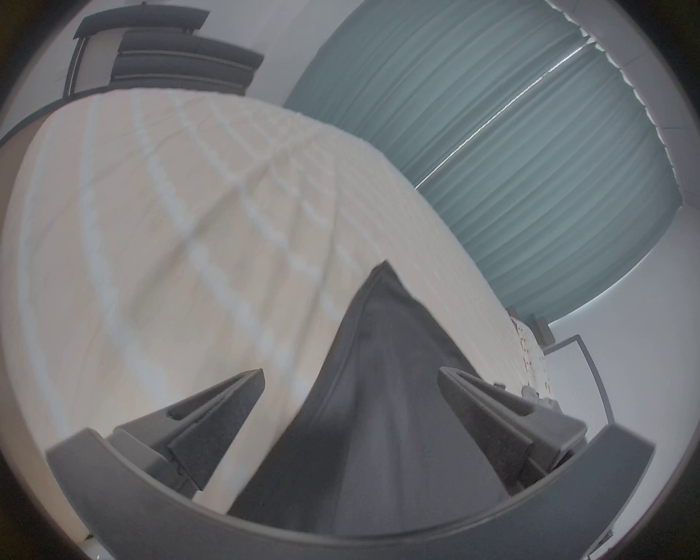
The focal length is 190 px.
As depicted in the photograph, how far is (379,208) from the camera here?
1.390ft

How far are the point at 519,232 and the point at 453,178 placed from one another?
0.649 meters

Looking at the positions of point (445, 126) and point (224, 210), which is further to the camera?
point (445, 126)

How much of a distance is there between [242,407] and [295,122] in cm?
64.4

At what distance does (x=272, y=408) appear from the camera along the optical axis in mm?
107

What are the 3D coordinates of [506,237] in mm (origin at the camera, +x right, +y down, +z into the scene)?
(1197, -328, 1163)

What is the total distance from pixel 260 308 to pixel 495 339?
740mm

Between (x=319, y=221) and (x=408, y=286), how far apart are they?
175mm

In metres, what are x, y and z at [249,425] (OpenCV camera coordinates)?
(-0.062, 0.091, 0.092)

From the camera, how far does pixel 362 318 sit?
0.632 feet

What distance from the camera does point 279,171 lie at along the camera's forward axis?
253 millimetres

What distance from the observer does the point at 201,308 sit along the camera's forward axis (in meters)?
0.111

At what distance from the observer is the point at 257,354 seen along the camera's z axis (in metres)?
0.120

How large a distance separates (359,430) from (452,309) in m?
0.349

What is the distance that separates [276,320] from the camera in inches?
5.61

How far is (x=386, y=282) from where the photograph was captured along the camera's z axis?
25.6 centimetres

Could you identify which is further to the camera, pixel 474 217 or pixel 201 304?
pixel 474 217

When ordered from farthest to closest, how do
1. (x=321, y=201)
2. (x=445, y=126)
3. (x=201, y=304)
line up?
(x=445, y=126) → (x=321, y=201) → (x=201, y=304)

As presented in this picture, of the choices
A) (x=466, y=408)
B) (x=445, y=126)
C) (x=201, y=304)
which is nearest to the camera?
(x=466, y=408)

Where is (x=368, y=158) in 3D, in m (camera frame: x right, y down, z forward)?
(0.083, -0.509, 0.710)

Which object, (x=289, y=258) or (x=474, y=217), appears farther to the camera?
(x=474, y=217)

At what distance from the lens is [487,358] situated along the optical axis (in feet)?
1.341

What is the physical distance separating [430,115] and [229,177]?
1563 mm
